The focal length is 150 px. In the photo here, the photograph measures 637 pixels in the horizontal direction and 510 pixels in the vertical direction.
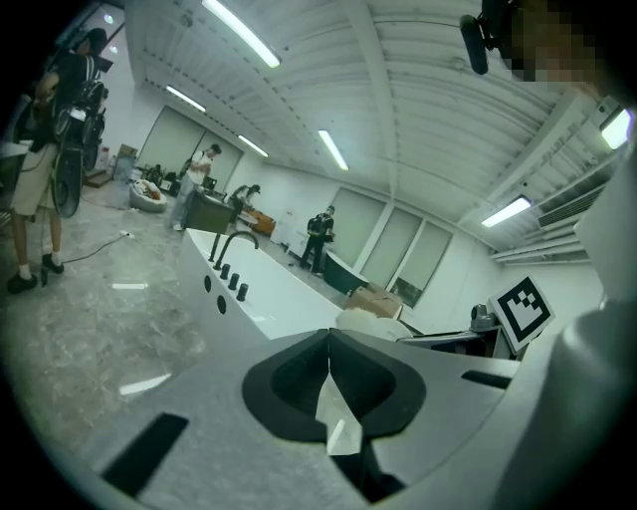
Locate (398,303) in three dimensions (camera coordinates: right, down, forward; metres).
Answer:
(1.228, 0.766, 2.233)

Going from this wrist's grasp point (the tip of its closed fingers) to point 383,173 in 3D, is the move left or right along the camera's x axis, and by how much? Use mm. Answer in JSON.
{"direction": "right", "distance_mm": 1399}

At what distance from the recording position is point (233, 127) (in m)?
3.49

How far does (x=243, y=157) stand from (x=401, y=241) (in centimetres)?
626.6

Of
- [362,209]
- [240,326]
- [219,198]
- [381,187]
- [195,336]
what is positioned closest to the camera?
[240,326]

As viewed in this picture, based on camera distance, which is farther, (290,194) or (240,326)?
(290,194)

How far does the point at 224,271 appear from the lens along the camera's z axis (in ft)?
2.50

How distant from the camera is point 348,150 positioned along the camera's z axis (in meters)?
2.89

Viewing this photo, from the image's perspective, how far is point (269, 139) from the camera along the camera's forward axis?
3.74 m

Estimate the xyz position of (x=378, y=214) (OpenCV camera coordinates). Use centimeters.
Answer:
(154.0, -114.0, 392.8)

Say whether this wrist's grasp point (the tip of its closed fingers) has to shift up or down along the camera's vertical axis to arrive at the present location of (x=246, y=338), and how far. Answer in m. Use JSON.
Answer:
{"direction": "down", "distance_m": 0.343}

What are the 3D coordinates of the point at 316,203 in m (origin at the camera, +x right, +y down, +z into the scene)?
(-0.207, -1.629, 4.531)

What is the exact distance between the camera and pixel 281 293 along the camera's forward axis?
97.4 cm

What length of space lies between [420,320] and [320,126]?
4.93 metres

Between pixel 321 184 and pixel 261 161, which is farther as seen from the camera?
pixel 261 161

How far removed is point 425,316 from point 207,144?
8555 mm

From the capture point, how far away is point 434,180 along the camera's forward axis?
2.35 metres

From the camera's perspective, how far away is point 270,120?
8.972ft

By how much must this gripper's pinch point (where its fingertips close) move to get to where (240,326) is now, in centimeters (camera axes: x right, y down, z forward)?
(-41.2, 29.2, 53.9)

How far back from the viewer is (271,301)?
83.2 cm

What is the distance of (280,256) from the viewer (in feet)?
12.25

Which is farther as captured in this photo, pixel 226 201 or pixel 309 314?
pixel 226 201

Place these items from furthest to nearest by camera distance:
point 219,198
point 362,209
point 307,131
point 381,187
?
point 362,209
point 381,187
point 307,131
point 219,198

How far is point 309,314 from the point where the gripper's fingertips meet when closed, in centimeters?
85.4

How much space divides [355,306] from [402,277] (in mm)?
1936

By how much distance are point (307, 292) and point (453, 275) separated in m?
3.79

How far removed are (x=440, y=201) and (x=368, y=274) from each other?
2534 mm
